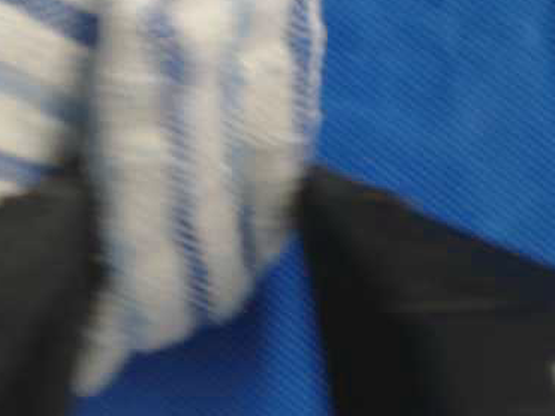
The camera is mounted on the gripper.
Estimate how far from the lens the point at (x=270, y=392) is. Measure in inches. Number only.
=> 7.0
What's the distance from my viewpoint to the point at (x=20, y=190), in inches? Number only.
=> 5.7
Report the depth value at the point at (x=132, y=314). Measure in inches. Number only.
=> 5.8
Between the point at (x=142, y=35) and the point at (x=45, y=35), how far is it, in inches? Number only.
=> 0.9
